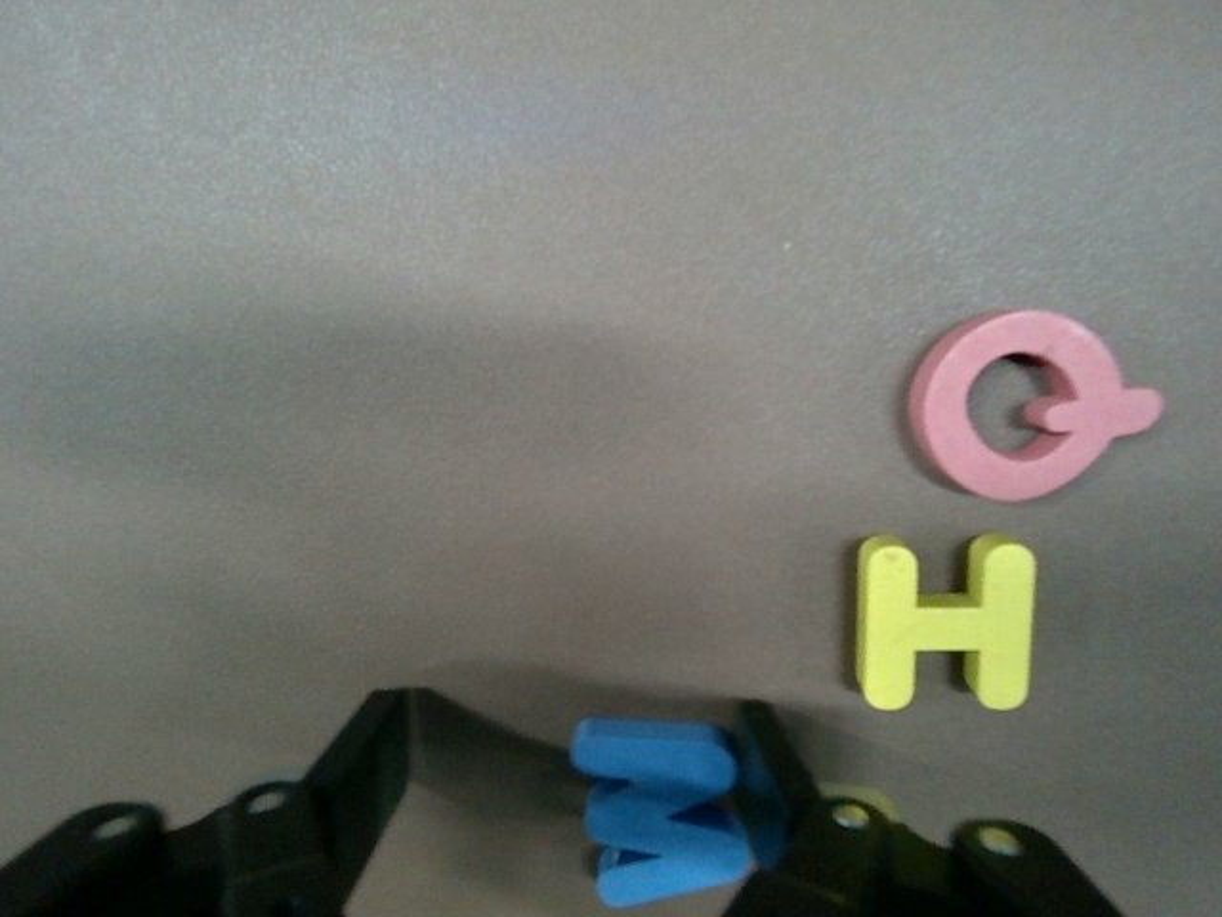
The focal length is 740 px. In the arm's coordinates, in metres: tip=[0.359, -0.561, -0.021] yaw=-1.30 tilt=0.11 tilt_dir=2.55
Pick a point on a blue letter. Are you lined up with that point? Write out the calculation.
Blue letter: pixel (659, 812)
Going straight down, the gripper lands at: (570, 746)
Gap right in the image ~ 0.021 m
Gap up in the image ~ 0.001 m
Image right, in the arm's axes = (cos(yaw), sin(yaw)) = (cos(-1.30), sin(-1.30)) = (0.267, -0.964)
Image up, in the arm's axes = (-sin(yaw), cos(yaw)) = (0.964, 0.267)
Move = gap right * image right + gap up * image up = 0.021 * (0.267, -0.964) + 0.001 * (0.964, 0.267) = (0.007, -0.020) m
New position = tip + move = (0.359, -0.561) + (0.007, -0.020) = (0.366, -0.581) m
Distance to move = sqrt(0.007**2 + (-0.020)**2) = 0.021 m
Lined up (within 0.02 m)? 0.021 >= 0.02, so no
